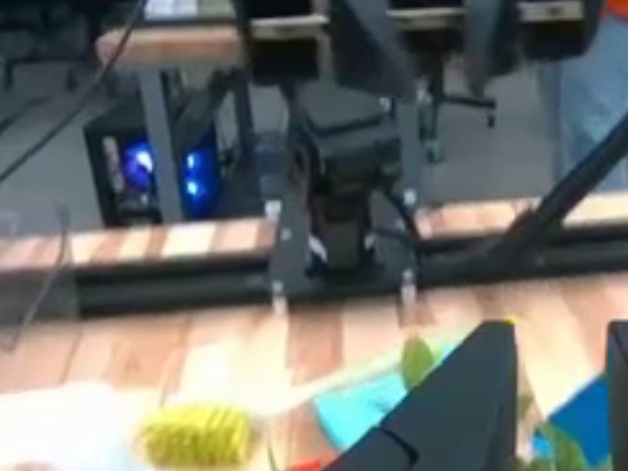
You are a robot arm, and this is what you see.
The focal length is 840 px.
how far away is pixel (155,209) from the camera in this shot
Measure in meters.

Close to 2.63m.

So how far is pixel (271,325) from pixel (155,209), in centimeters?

Looks like 199cm.

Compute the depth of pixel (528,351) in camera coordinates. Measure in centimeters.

Roughly 60cm.

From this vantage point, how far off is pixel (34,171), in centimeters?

About 376cm.

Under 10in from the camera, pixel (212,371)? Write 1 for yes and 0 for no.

0

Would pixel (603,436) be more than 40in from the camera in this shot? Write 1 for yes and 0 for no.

0

